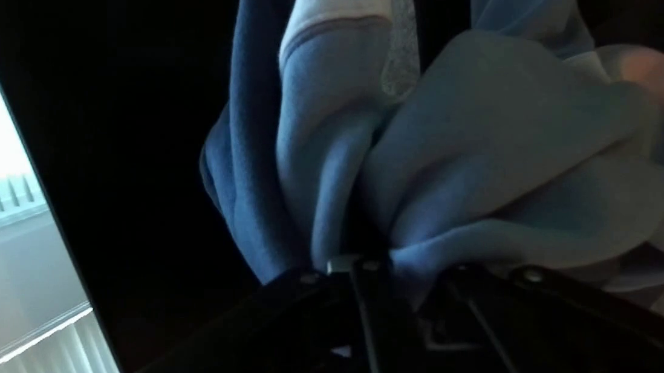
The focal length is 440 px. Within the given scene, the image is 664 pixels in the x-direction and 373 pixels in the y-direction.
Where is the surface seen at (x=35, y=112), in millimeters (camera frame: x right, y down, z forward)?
(-228, -57, 332)

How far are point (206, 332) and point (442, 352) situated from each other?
52mm

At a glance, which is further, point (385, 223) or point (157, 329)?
point (157, 329)

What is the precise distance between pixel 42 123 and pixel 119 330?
17.8 cm

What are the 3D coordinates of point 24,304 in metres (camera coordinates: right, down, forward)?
(-0.452, 0.174, 0.632)

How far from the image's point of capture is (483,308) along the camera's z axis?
101 mm

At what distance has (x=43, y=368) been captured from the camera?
663 millimetres

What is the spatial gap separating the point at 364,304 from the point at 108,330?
1.103 feet

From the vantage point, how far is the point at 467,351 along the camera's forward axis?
97 millimetres

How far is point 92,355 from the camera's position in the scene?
731 millimetres

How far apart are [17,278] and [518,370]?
738 millimetres

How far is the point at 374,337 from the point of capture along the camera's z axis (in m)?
0.091

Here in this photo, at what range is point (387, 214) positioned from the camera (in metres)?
0.149

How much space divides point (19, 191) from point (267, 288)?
0.690 metres

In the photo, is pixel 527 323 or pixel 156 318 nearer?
pixel 527 323

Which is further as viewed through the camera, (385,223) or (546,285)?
(385,223)

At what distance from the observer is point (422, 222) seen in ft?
0.462

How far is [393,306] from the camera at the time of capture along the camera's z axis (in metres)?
0.101

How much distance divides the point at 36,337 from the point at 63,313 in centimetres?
4.8

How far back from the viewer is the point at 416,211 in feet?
0.473

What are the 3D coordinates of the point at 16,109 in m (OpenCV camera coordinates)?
(-0.240, -0.058, 0.327)

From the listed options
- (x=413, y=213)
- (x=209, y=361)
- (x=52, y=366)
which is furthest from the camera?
(x=52, y=366)

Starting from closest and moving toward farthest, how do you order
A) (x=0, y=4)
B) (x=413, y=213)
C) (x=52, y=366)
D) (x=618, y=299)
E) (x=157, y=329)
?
(x=618, y=299) < (x=413, y=213) < (x=0, y=4) < (x=157, y=329) < (x=52, y=366)
